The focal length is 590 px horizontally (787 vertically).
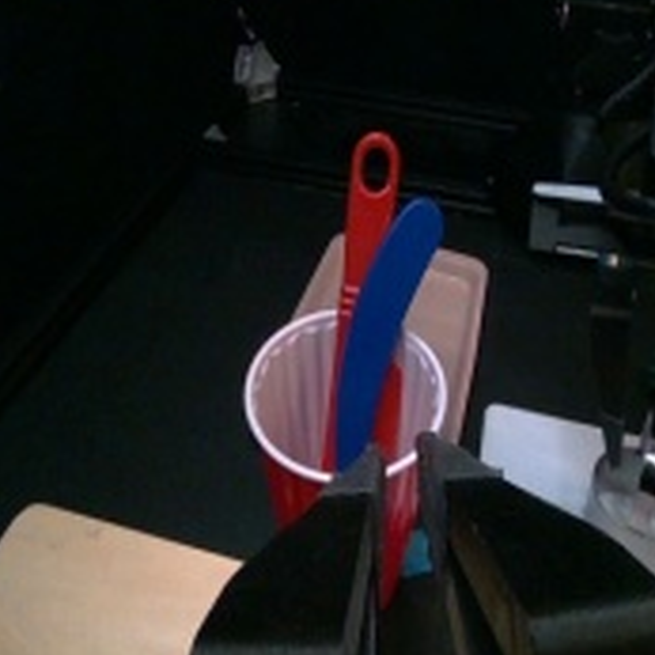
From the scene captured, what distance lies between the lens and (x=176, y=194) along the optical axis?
63.6 cm

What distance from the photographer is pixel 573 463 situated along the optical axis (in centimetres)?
38.4

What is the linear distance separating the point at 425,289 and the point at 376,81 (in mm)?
339

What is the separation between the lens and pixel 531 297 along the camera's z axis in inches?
20.07

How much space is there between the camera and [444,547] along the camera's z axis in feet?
0.384

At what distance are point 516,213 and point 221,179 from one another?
0.314m

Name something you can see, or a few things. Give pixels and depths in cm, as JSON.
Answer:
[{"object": "cup", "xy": [323, 422], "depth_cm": 33.5}]

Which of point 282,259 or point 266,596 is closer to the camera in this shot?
point 266,596

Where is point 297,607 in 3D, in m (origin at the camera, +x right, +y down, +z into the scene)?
(-0.004, 0.028, 0.078)

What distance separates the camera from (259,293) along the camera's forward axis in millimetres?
527

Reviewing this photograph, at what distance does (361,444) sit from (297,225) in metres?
0.316

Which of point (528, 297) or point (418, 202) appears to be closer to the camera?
point (418, 202)

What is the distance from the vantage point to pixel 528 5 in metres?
0.685

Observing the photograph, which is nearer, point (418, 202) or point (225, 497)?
point (418, 202)

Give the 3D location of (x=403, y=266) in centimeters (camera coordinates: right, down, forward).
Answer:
(3.9, -2.3, 30.0)

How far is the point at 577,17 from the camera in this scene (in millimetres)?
540

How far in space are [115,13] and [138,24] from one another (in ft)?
0.104

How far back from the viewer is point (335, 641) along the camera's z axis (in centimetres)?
7.2
